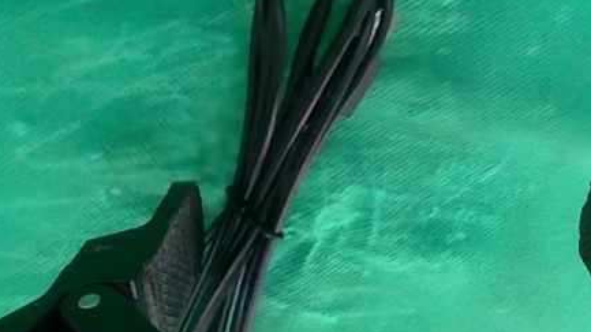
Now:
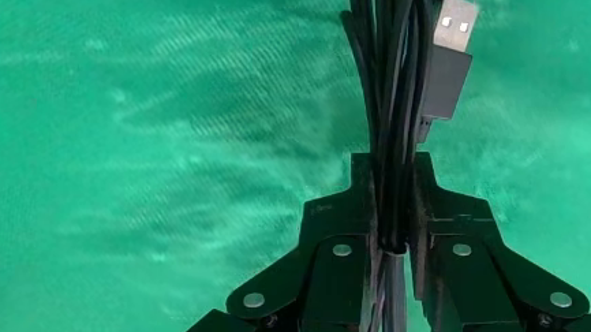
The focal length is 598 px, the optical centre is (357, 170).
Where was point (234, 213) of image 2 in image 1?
hidden
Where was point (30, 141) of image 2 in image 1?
out of view
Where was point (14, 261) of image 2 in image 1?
out of view
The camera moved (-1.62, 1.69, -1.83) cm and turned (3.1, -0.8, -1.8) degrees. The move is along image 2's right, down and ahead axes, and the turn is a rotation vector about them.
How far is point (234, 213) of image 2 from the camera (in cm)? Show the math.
Match in image 1: hidden, so can't triangulate
Depth ≈ 19.8 cm
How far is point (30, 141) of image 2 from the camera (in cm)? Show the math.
Match in image 1: out of view, so can't triangulate
Depth ≈ 17.9 cm
